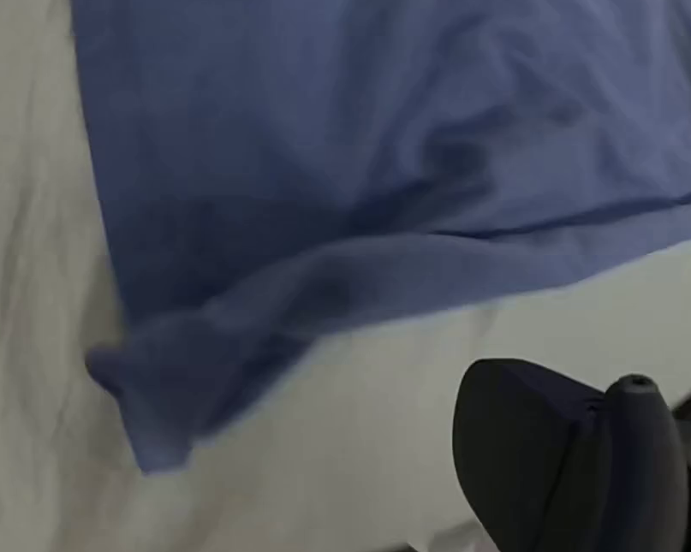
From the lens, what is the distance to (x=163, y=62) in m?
0.143

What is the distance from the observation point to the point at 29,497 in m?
0.128

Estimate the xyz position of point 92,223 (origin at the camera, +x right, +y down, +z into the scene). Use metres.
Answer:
(-0.077, -0.014, 0.135)

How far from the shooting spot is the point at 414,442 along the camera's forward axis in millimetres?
186

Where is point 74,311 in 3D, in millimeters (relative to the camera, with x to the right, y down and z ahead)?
(-80, 14, 133)

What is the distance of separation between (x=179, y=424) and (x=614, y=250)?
0.720 feet

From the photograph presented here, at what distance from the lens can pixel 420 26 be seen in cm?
18.8

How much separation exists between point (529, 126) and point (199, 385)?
0.176 meters

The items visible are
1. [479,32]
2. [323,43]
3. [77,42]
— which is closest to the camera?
[77,42]

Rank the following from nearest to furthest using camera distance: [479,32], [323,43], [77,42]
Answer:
[77,42] → [323,43] → [479,32]

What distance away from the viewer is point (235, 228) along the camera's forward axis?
15.6 cm

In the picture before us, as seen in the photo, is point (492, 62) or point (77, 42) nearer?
point (77, 42)

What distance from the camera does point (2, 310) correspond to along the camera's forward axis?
0.122 m

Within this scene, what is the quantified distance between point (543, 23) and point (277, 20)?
152 millimetres

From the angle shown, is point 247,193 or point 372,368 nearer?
point 247,193

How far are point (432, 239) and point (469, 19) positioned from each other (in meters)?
0.106

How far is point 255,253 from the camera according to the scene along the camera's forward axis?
0.159 m

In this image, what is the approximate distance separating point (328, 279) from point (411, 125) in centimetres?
6.9

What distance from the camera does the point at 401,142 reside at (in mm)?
182

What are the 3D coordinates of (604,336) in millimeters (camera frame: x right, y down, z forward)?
(135, 38, 238)

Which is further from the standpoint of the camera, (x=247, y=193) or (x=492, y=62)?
(x=492, y=62)

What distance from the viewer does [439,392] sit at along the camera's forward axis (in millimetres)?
192

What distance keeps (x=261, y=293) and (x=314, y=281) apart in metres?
0.019
